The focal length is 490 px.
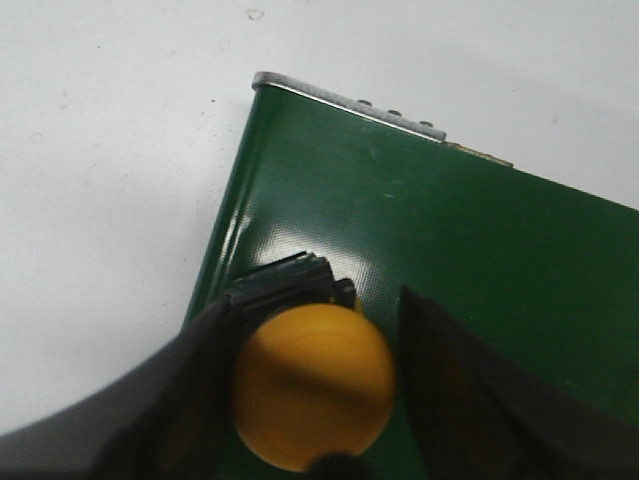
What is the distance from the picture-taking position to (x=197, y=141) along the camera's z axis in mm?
257

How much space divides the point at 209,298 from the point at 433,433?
0.111 m

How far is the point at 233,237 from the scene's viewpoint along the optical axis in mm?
191

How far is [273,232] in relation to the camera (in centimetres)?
19.2

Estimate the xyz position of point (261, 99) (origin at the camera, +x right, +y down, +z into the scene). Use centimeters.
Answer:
(-2.4, -4.7, 19.6)

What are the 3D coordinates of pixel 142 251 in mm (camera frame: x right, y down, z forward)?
(-91, 17, 250)

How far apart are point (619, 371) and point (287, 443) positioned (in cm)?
17.2

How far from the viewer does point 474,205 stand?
0.674ft

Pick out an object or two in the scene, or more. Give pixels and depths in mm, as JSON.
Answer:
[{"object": "yellow button", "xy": [313, 384], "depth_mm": 108}, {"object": "green conveyor belt", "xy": [478, 260], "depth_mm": 205}]

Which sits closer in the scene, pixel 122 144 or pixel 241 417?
pixel 241 417

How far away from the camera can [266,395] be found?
10.7 cm

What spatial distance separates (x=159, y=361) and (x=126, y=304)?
0.174 m

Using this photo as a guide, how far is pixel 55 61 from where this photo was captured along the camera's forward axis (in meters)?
0.248

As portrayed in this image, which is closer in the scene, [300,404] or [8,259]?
[300,404]

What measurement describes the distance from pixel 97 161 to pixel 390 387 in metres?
0.199

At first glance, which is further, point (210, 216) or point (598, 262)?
point (210, 216)

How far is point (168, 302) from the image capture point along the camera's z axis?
0.251 metres

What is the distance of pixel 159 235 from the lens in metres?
0.252
